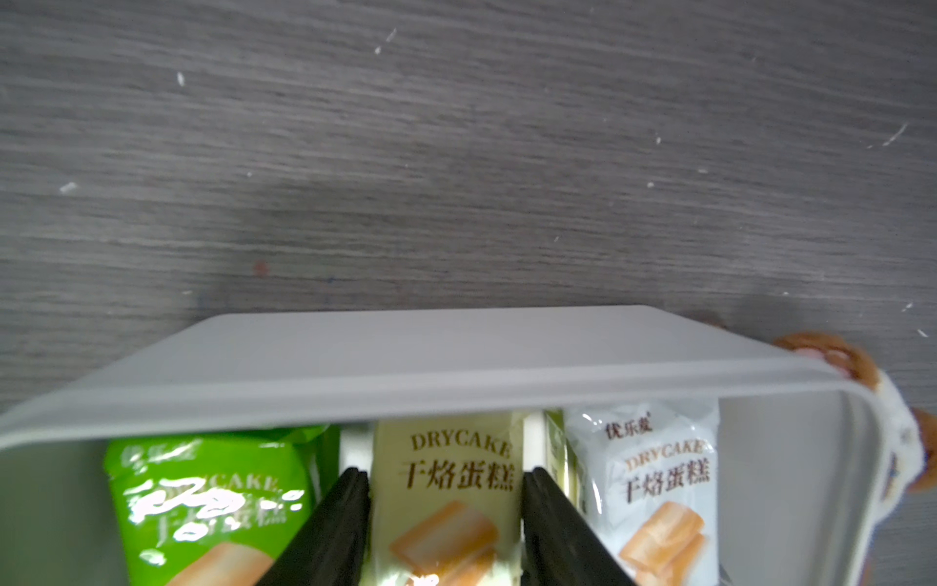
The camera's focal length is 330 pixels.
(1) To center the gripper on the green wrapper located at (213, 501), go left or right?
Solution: left
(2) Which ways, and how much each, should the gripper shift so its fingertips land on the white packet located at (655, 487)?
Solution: 58 millimetres to the right, 3 millimetres down, 1 millimetre forward
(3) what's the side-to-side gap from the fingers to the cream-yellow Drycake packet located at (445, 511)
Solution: 3 millimetres to the left
